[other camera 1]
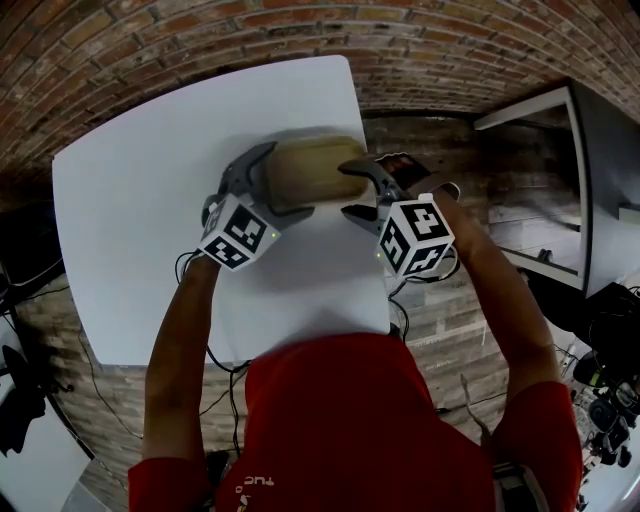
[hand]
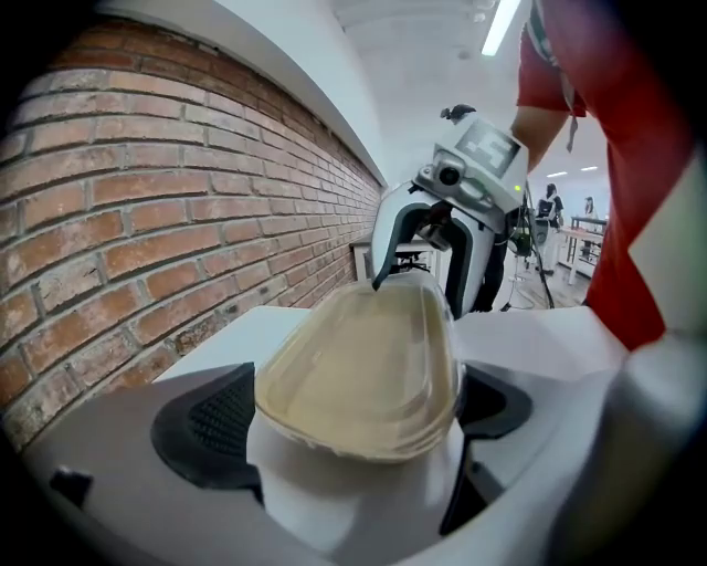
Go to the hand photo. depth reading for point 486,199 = 4.9 inches.
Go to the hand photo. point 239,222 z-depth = 14.0 inches.
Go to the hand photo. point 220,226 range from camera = 12.1 inches.
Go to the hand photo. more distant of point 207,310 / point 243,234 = Point 243,234.
